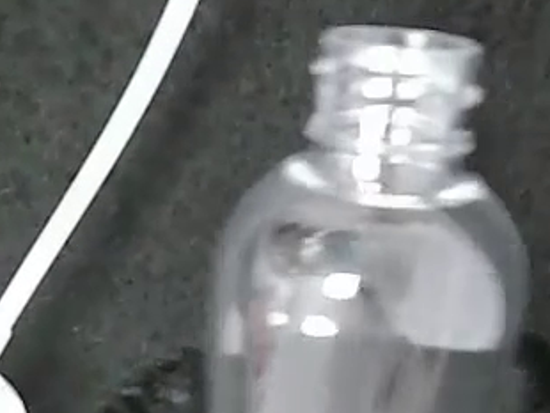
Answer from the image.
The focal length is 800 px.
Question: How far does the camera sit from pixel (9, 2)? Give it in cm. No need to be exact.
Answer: 11 cm

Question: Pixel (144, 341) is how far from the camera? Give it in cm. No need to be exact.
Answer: 13 cm

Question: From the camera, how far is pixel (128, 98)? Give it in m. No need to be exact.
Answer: 0.12 m

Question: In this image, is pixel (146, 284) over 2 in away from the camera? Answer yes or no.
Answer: Yes

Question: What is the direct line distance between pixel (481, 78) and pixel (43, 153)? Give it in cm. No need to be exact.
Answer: 6 cm

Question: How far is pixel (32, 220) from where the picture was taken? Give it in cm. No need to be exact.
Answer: 12 cm

